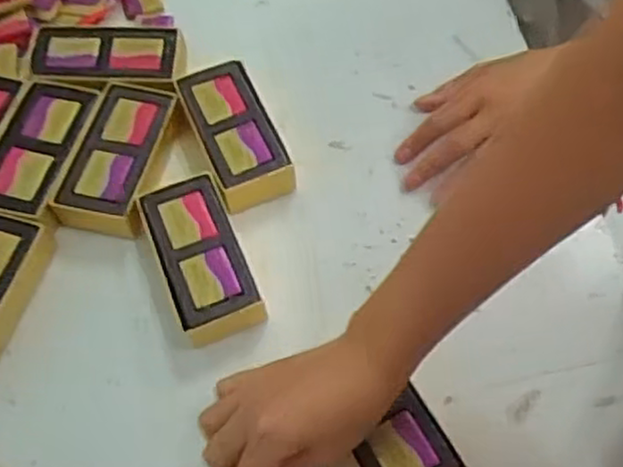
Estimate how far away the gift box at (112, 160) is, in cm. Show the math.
Opposite edges: (144, 87), (89, 230)
Real size ≈ 11.4 cm
Apparent size = √((144 - 89)² + (230 - 87)²) = 153 px
Focal length ≈ 720 px
Depth = focal length · real size / apparent size = 720 · 11.4 / 153 = 53.6 cm
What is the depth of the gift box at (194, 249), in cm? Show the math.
Opposite edges: (168, 185), (231, 335)
Real size ≈ 11.2 cm
Apparent size = √((231 - 168)² + (335 - 185)²) = 163 px
Depth = focal length · real size / apparent size = 720 · 11.2 / 163 = 49.5 cm
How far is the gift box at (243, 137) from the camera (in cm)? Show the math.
Opposite edges: (208, 67), (267, 202)
Real size ≈ 11.1 cm
Apparent size = √((267 - 208)² + (202 - 67)²) = 147 px
Depth = focal length · real size / apparent size = 720 · 11.1 / 147 = 54.4 cm
